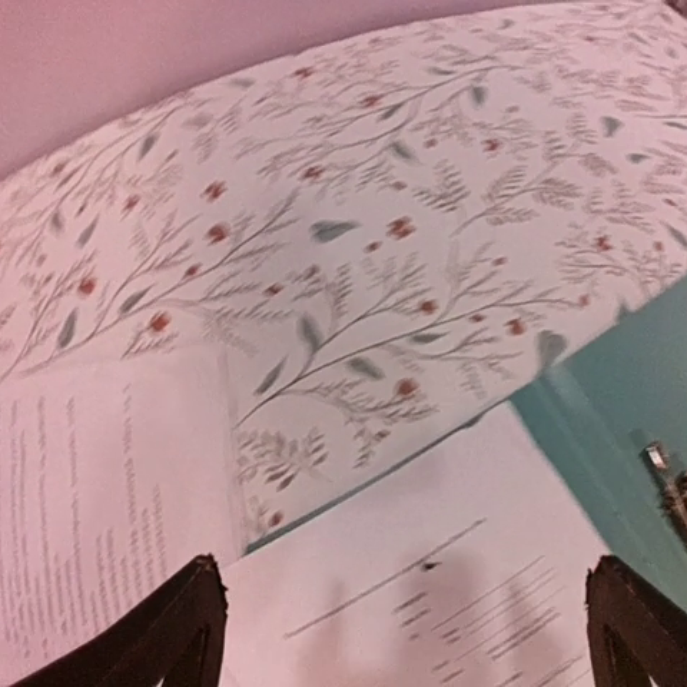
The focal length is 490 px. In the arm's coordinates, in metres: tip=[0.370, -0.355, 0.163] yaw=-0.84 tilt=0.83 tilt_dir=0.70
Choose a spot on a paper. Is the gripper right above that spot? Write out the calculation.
Paper: at (444, 576)
Where the gripper would land: (394, 553)
Gap right in the image ≈ 0.026 m
Gap up in the image ≈ -0.013 m
Image right, in the arm's axes = (cos(yaw), sin(yaw)) = (cos(-0.84), sin(-0.84)) = (0.667, -0.745)
Image up, in the arm's axes = (-sin(yaw), cos(yaw)) = (0.745, 0.667)
Move = gap right × image right + gap up × image up = 0.026 × (0.667, -0.745) + (-0.013) × (0.745, 0.667) = (0.008, -0.028) m
New position = tip + move = (0.370, -0.355) + (0.008, -0.028) = (0.378, -0.383) m
Length of the move = √(0.008² + (-0.028)²) = 0.029 m
Lined up (within 0.02 m)? 0.029 ≥ 0.02, so no
